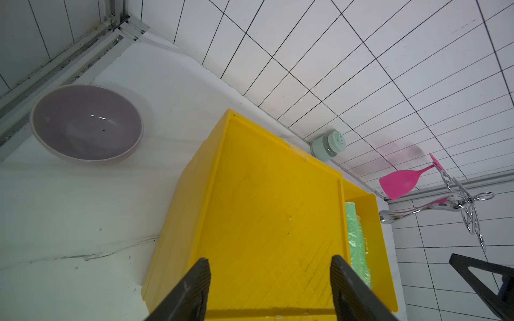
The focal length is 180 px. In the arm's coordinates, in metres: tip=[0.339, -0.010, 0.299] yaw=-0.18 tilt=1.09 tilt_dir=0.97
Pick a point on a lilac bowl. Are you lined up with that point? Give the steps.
Lilac bowl: pixel (86, 124)
Spot straight below the gripper: (216, 262)
Gap right in the image ~ -0.151 m
Gap up in the image ~ 0.183 m
Image right, in the arm's axes = (cos(yaw), sin(yaw)) = (cos(-0.18), sin(-0.18)) = (0.984, -0.179)
Image up, in the arm's axes = (-sin(yaw), cos(yaw)) = (0.179, 0.984)
Move = gap right * image right + gap up * image up = -0.151 * (0.984, -0.179) + 0.183 * (0.179, 0.984) = (-0.116, 0.207) m
Target = tip + move = (0.339, -0.010) + (-0.116, 0.207) = (0.223, 0.197) m
Distance to move = sqrt((-0.116)**2 + 0.207**2) = 0.237 m
Lined up (within 0.02 m)? 0.237 >= 0.02, so no
